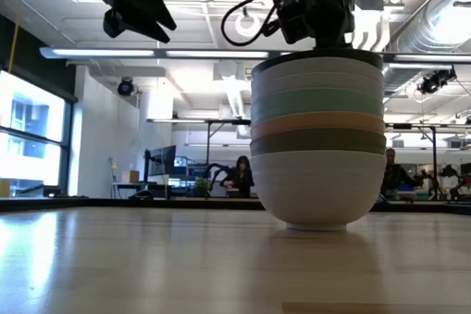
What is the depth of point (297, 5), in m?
0.449
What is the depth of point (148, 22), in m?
0.483
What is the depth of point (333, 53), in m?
0.415
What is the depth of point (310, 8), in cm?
44.3
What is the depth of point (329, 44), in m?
0.414
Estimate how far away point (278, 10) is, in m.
0.460
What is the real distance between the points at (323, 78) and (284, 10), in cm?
12.1
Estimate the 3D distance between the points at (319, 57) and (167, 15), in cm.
23.6
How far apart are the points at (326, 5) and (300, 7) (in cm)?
5.9
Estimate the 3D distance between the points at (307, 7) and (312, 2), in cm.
1.0
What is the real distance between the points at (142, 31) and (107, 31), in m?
0.077
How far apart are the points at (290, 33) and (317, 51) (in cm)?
9.1
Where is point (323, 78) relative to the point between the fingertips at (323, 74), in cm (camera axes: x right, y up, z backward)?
0.2, -0.2, -1.0
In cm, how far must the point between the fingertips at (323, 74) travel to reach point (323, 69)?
1.4
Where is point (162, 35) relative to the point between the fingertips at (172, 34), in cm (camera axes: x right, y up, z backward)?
-1.9, 0.2, -0.9
